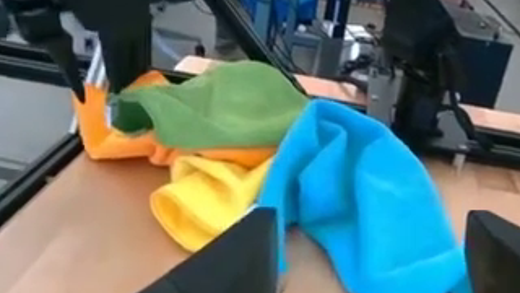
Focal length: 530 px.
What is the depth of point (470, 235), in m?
0.102
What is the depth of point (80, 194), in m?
0.478
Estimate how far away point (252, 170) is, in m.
0.486
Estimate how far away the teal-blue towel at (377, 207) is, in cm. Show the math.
Real size ≈ 12.5 cm
Opposite edges: (335, 268), (414, 156)
Size in the image = √((414 − 335)² + (268 − 156)²) = 137 px
Depth = focal length × real size / size in the image = 530 × 12.5 / 137 = 48.4 cm
